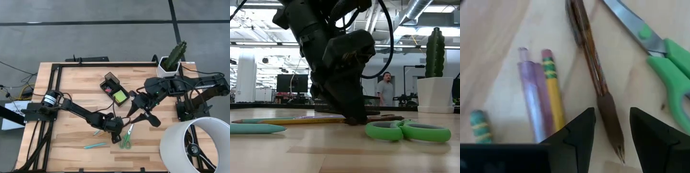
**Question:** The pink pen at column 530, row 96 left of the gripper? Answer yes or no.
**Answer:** yes

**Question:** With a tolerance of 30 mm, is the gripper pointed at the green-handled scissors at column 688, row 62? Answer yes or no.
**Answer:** no

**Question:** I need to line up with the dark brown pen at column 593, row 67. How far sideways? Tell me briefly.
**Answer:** 13 mm to the left, more or less.

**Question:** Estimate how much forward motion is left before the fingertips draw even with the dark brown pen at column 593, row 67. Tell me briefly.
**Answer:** Around 11 mm to go.

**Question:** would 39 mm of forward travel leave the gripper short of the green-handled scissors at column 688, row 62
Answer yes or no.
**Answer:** no

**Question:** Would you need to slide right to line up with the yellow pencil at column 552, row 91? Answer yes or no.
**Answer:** no

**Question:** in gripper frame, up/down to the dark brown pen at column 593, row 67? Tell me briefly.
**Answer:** 32 mm up in the tool frame.

